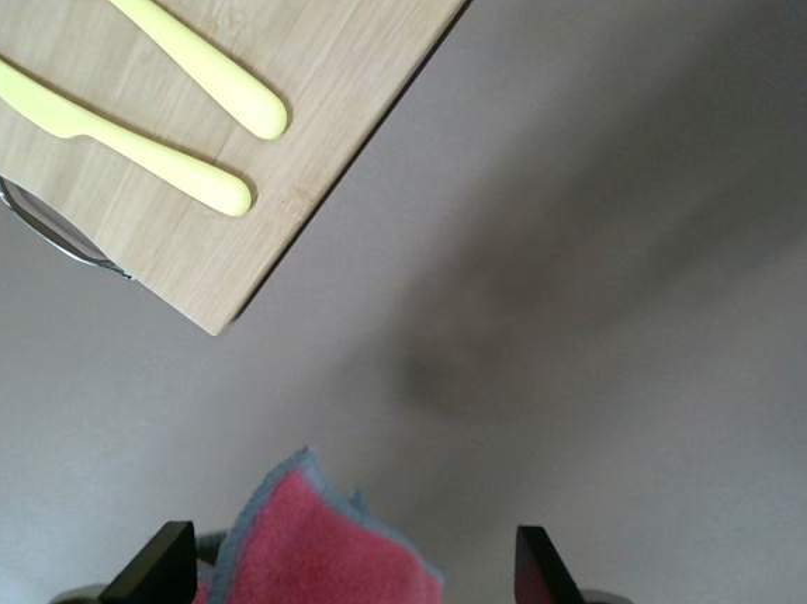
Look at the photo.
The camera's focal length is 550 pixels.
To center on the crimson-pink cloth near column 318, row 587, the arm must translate left.
